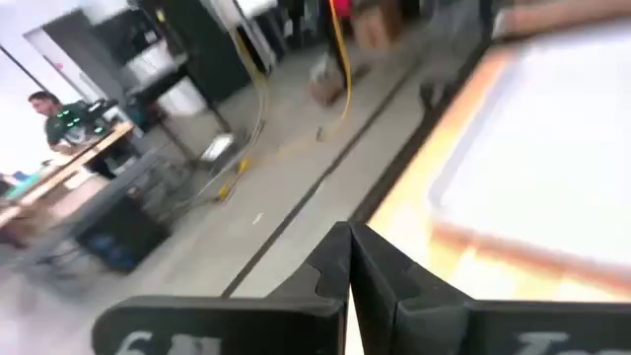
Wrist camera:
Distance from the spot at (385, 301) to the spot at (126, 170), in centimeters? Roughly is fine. 287 cm.
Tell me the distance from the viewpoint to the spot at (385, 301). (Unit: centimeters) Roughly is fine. 6 cm.
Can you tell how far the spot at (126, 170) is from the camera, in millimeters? 2496 mm.
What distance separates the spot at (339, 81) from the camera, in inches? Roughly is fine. 126 in.
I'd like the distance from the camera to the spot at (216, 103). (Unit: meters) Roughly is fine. 3.98 m.
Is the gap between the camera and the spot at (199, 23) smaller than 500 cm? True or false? True.
